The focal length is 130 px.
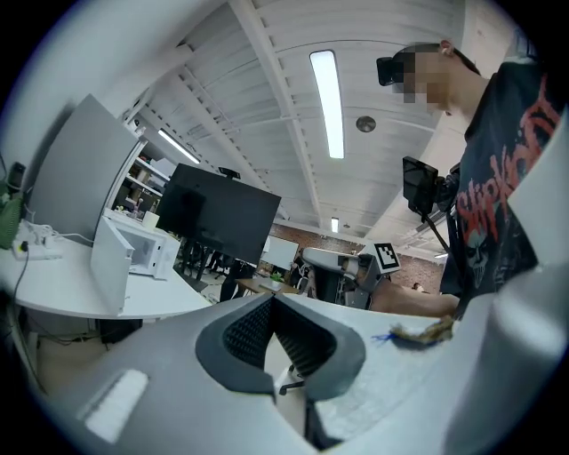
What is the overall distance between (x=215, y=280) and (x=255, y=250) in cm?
265.1

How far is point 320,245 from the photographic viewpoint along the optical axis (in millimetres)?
4739

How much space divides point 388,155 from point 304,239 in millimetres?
3737

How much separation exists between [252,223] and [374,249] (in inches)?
44.71

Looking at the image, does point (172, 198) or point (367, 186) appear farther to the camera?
point (367, 186)

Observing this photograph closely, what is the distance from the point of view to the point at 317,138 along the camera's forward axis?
5.824 feet

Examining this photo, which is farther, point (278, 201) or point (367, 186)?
point (367, 186)

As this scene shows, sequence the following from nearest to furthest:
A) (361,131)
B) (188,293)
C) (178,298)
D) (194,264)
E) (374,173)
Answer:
(178,298), (188,293), (361,131), (374,173), (194,264)

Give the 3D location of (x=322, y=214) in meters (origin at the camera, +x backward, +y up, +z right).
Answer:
(-4.252, 0.354, 1.155)

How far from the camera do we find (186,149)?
90.15 inches

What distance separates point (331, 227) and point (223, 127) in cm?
422.6

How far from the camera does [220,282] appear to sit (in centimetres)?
309.7

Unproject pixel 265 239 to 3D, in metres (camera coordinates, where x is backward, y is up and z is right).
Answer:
(-1.250, -0.132, -0.200)

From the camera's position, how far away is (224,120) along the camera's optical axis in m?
1.871

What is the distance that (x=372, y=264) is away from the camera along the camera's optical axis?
211mm

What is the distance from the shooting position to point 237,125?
1.945 meters

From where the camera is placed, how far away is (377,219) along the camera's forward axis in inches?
124.91

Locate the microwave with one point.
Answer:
[133,254]
